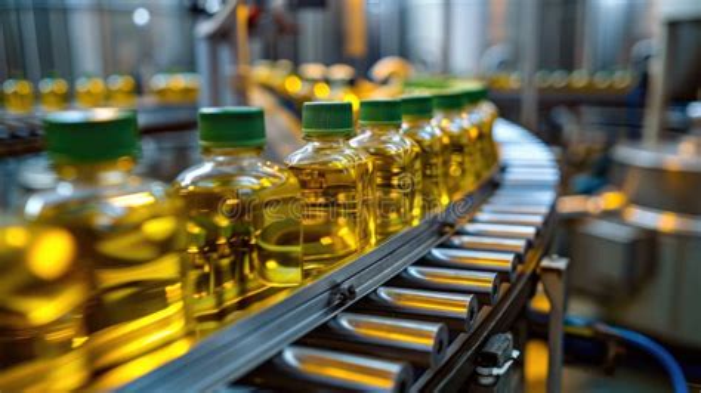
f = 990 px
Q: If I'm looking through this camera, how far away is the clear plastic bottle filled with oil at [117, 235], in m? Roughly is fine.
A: 0.44 m
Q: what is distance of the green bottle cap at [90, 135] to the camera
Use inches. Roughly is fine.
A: 16 in
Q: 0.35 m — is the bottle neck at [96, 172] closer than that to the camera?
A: no
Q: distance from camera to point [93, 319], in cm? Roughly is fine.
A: 44 cm
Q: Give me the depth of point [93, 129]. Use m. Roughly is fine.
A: 0.41 m
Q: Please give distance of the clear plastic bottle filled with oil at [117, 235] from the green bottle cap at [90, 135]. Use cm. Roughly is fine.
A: 5 cm
